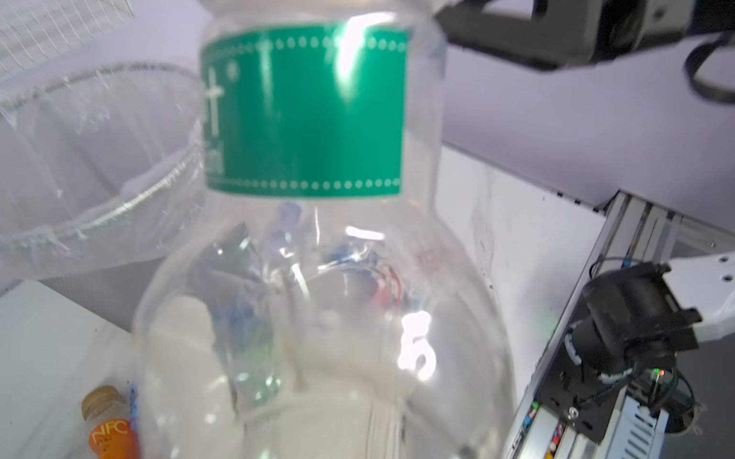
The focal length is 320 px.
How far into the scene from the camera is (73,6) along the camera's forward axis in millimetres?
422

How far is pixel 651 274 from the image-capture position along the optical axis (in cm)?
36.1

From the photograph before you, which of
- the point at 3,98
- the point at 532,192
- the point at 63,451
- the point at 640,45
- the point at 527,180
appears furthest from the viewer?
the point at 527,180

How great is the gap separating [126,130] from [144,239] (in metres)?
0.24

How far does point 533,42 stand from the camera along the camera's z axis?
132mm

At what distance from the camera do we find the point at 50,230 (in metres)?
0.21

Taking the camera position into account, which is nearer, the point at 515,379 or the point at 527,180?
the point at 515,379

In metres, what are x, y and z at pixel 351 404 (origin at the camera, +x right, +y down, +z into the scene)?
(-0.005, 0.044, 0.087)

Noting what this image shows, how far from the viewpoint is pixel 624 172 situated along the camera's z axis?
0.62m

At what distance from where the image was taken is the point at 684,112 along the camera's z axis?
0.53m

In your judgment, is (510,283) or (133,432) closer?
(133,432)

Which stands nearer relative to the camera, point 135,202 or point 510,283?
point 135,202

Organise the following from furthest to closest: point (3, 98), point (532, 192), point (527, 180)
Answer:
point (527, 180)
point (532, 192)
point (3, 98)

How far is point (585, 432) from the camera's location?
0.41m

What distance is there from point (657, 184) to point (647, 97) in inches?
5.72

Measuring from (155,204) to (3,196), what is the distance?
0.23 meters

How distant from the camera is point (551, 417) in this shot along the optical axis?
1.393 feet

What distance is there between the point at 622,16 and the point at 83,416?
0.57 meters

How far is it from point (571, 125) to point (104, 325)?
2.753 feet

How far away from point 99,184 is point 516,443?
0.62 meters

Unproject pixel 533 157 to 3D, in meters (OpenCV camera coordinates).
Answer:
(0.320, -0.134, 0.689)

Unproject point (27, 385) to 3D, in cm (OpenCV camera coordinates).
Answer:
(-48.5, 20.9, 40.0)

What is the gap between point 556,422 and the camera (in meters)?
0.42
